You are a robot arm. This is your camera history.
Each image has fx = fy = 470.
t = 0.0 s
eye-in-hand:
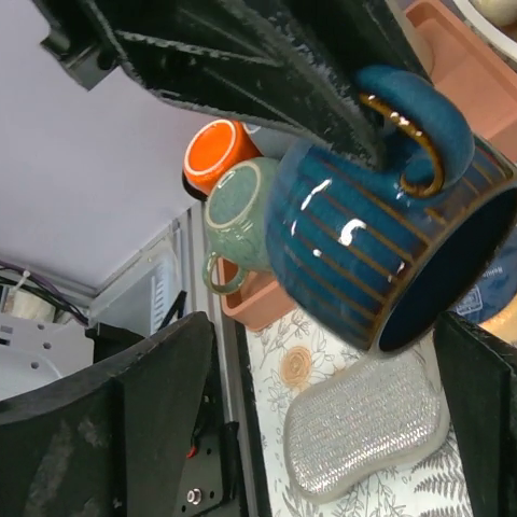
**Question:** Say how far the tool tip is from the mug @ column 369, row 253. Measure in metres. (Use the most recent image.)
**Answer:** 0.035

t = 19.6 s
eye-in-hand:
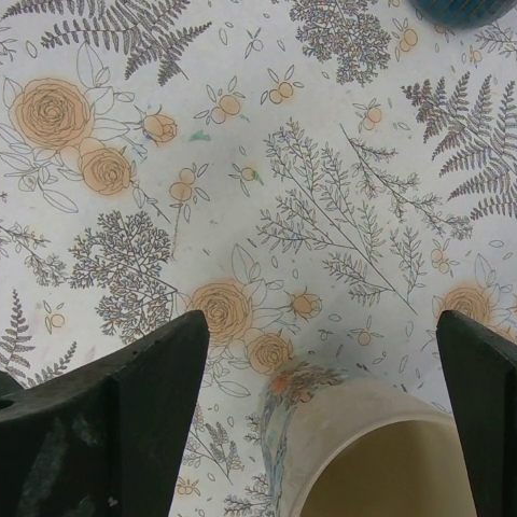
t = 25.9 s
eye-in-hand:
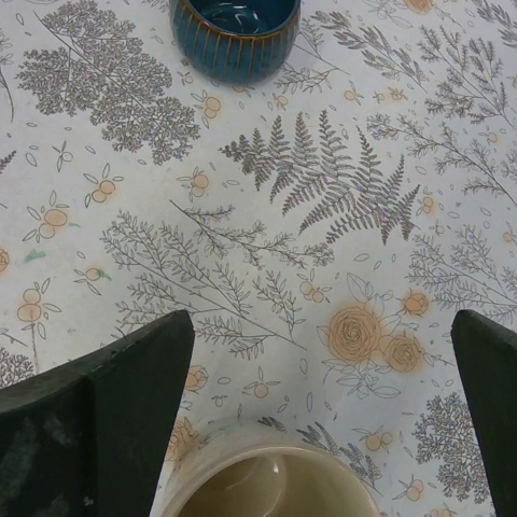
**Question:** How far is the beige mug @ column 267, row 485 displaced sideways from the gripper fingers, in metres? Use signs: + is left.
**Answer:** +0.036

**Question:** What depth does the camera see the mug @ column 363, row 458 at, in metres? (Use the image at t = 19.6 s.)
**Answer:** 0.298

